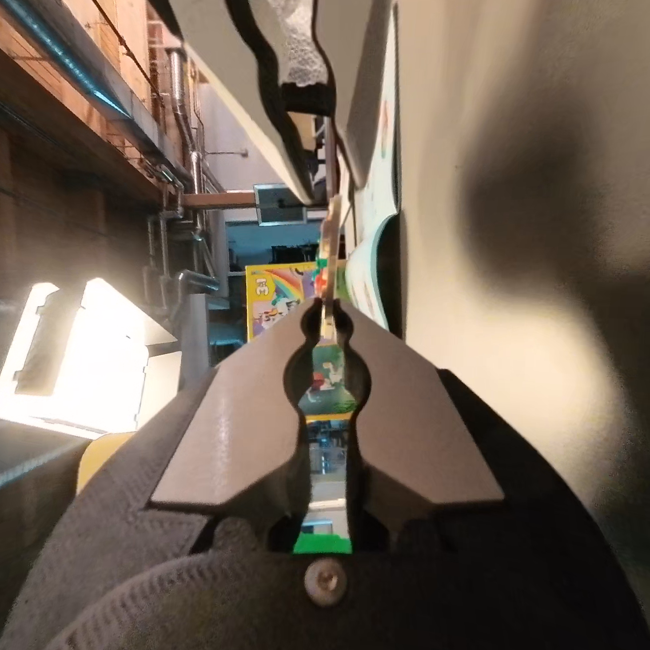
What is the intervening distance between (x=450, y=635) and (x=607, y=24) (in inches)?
4.29

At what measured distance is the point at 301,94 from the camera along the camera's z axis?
6.776 feet

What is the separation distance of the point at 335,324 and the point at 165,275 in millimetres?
5247

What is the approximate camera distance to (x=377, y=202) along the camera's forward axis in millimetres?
295

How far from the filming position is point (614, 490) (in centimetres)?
7.2

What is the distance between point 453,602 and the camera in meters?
0.047

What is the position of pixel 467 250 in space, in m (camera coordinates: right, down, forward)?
(0.056, -0.029, 0.139)

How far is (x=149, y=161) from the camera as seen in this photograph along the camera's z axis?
4.669 meters

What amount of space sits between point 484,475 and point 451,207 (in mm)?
118

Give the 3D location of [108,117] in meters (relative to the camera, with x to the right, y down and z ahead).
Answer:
(-2.190, -2.091, 3.750)

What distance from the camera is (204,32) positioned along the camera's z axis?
11.6 centimetres

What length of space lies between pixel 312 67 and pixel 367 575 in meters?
0.770

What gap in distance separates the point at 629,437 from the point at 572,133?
66 millimetres

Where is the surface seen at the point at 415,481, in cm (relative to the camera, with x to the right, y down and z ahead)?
(1.7, 3.0, 6.6)

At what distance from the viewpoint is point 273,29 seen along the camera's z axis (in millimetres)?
148

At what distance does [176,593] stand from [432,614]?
34 millimetres

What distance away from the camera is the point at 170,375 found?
75.2 cm

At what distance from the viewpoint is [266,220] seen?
2263 millimetres
